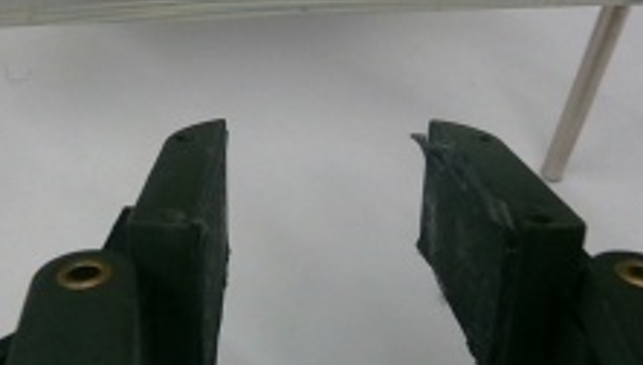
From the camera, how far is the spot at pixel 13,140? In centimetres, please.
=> Estimated at 19.6 centimetres.
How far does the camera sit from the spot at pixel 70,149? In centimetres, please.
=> About 19.4 centimetres from the camera.
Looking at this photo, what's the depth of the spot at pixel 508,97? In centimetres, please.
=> Depth: 20.7 centimetres.
